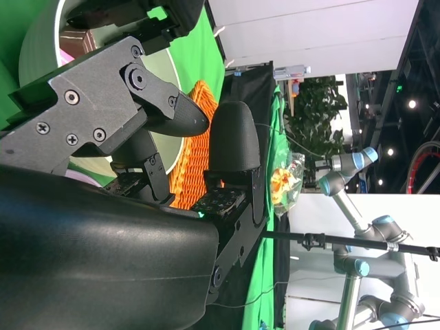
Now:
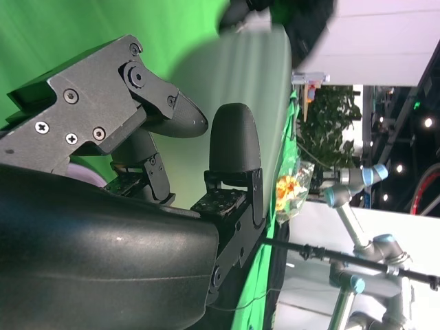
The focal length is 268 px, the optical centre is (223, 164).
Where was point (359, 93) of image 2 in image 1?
[342, 82]
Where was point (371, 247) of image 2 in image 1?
[371, 230]
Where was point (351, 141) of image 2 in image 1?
[340, 131]
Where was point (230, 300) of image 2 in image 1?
[238, 296]
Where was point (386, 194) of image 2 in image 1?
[380, 179]
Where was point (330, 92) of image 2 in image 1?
[313, 85]
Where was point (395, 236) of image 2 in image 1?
[393, 217]
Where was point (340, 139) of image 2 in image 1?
[329, 130]
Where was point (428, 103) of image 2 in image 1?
[410, 85]
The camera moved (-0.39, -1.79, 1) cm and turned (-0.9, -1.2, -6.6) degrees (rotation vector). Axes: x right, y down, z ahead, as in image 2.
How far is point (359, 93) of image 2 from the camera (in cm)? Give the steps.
In image 1: (342, 82)
Lens distortion: small
Without the rotation = (342, 82) rotated by (0.9, 1.2, 6.6) degrees = (358, 91)
Parallax in y = 91 - 93 = -2 px, too small to triangulate
Depth by eye ~ 504.5 cm
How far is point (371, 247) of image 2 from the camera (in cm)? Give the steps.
In image 1: (371, 230)
Lens distortion: small
Without the rotation = (371, 230) rotated by (0.9, 1.2, 6.6) degrees = (369, 243)
Parallax in y = 243 - 247 = -4 px, too small to triangulate
Depth by eye ~ 151.4 cm
